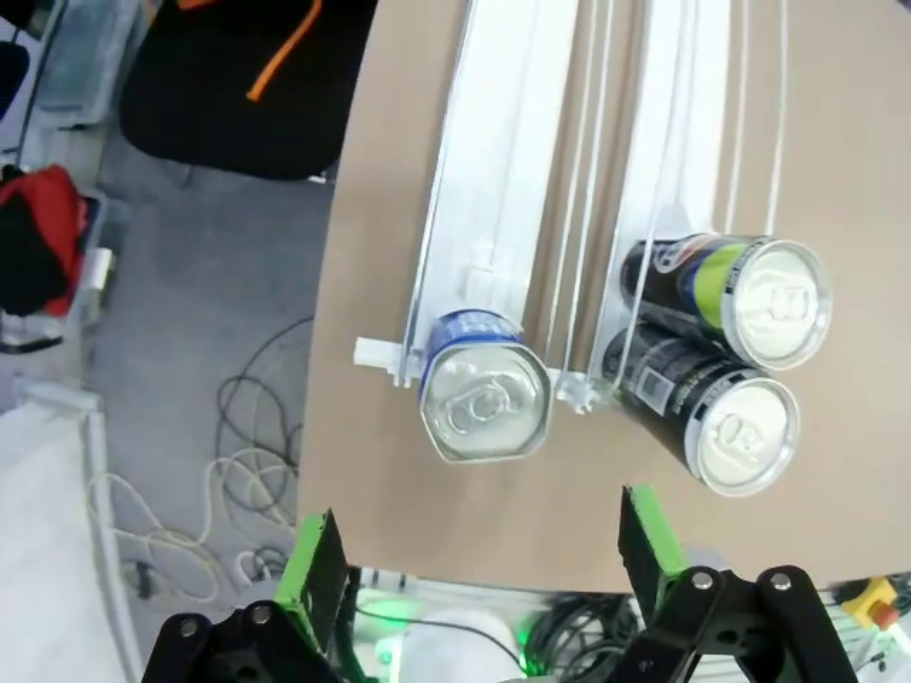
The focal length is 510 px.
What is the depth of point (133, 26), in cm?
90.6
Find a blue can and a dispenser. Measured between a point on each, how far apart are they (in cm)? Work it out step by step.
Blue can: pixel (484, 392), depth ~ 18.6 cm
Dispenser: pixel (498, 171), depth ~ 30.3 cm
Difference in the image plane ~ 13.2 cm
Depth difference = 30.3 - 18.6 = 11.7 cm
Distance = sqrt(difference in the image plane**2 + depth difference**2) = sqrt(13.2**2 + 11.7**2) = 17.6 cm
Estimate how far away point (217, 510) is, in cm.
130.9
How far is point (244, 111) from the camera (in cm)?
72.9
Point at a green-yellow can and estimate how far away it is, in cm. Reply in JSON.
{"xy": [740, 292], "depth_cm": 18.4}
